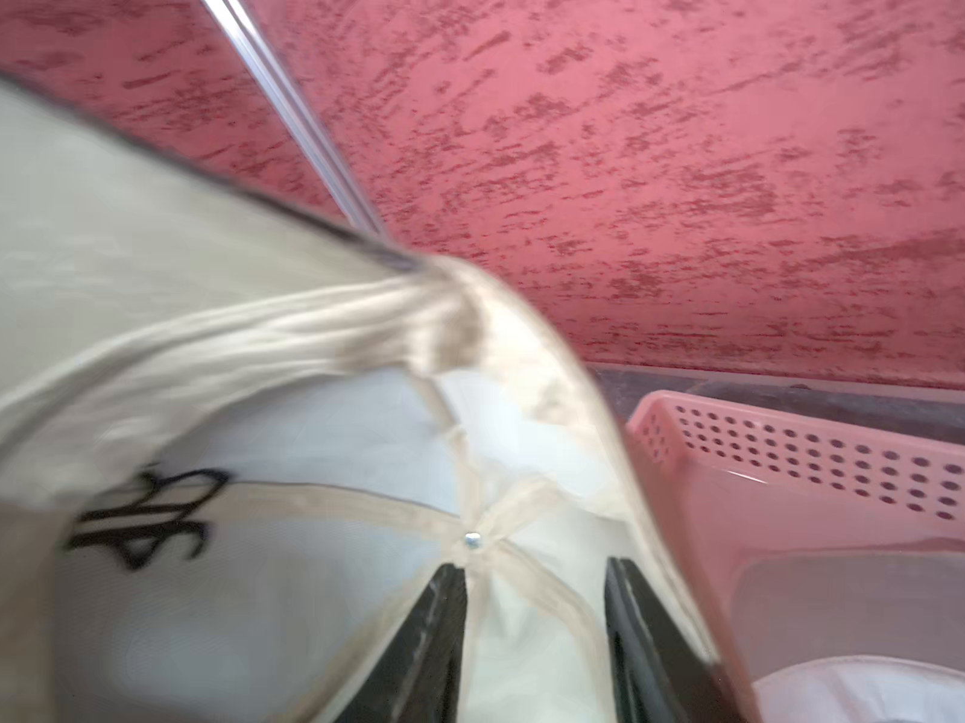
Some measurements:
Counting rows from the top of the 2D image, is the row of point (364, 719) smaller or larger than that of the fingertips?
larger
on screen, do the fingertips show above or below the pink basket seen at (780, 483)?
below
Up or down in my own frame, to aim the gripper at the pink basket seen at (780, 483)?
down
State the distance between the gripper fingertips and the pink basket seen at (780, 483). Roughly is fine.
roughly 13 in
